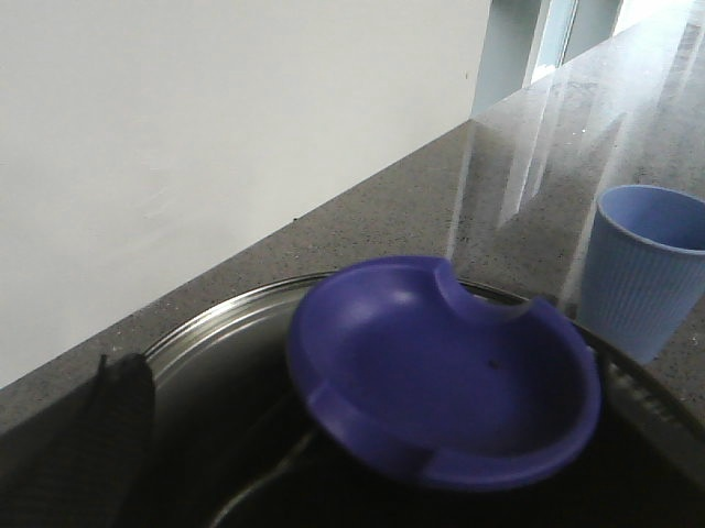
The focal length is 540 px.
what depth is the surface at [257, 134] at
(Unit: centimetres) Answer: About 42.7 centimetres.
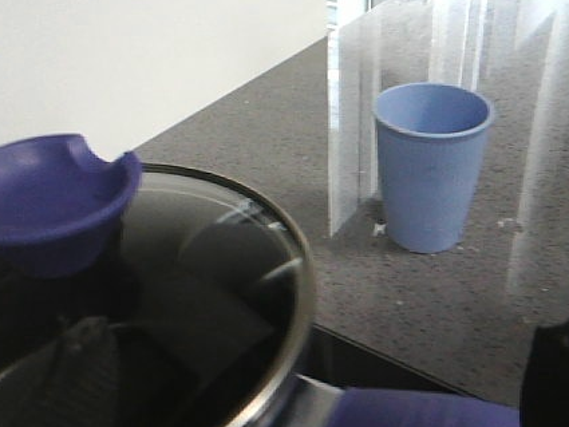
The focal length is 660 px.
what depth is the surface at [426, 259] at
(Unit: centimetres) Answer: About 47.9 centimetres.
